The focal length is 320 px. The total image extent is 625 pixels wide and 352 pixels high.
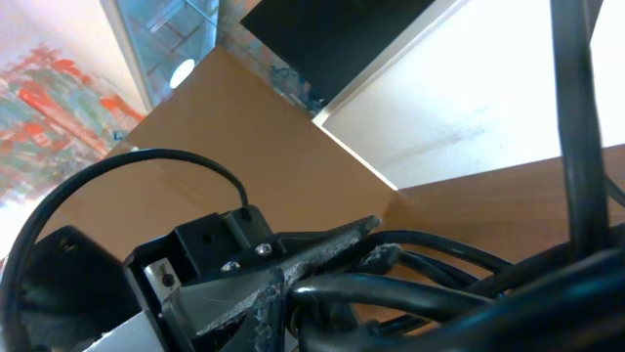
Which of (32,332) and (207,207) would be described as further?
(207,207)

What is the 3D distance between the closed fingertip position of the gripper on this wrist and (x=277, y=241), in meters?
0.062

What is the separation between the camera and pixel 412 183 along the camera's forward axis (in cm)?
104.3

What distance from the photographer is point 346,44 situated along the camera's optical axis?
85.3cm

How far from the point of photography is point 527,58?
0.508 m

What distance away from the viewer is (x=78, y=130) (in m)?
2.397

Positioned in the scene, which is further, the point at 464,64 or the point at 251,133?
the point at 251,133

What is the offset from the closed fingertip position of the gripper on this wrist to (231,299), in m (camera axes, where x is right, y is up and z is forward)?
(-0.028, -0.011, 0.021)

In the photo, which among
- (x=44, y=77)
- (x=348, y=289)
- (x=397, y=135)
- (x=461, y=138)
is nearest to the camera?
(x=348, y=289)

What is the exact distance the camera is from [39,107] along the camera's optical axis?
232.9cm

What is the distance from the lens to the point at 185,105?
920 mm

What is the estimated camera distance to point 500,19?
483 mm

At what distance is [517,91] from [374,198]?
60.4 cm

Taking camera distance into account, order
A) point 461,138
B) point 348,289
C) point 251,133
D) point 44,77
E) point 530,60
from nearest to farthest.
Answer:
point 348,289, point 530,60, point 461,138, point 251,133, point 44,77

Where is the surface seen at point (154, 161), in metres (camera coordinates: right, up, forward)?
(-0.423, 0.034, 0.861)

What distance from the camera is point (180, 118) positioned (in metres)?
0.909

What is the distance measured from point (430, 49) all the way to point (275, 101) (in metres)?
0.541

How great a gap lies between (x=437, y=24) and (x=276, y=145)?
58.0 centimetres

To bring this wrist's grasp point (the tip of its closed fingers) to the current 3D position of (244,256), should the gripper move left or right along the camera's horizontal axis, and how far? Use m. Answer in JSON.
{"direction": "left", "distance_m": 0.029}

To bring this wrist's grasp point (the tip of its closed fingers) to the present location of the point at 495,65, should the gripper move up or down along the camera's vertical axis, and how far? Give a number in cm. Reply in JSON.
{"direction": "up", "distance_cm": 22.5}

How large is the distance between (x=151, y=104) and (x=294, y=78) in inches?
63.97

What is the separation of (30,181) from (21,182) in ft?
0.162

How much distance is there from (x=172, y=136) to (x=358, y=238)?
0.894m

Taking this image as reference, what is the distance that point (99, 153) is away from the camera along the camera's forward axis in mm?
2428

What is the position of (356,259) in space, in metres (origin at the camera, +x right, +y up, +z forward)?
(0.016, -0.029, 0.108)

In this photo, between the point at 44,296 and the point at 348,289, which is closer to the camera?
the point at 348,289

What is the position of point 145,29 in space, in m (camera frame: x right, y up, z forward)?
(-0.879, 0.768, 1.674)
